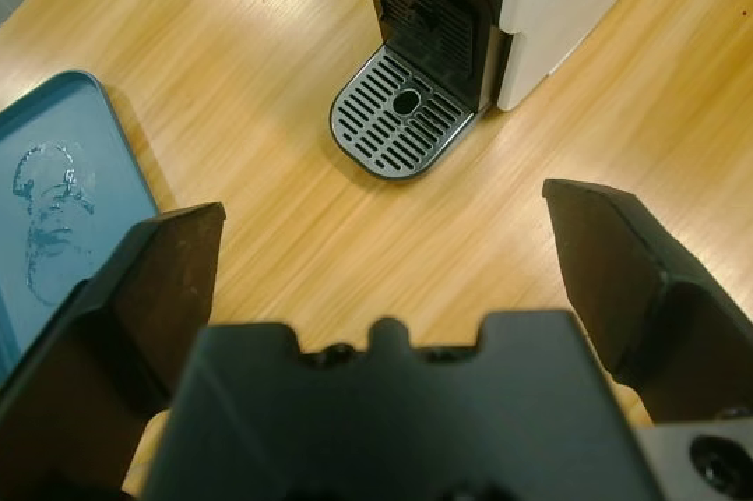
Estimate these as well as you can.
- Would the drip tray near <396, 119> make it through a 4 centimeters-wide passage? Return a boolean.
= false
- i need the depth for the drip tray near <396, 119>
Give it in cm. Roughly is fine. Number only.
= 28
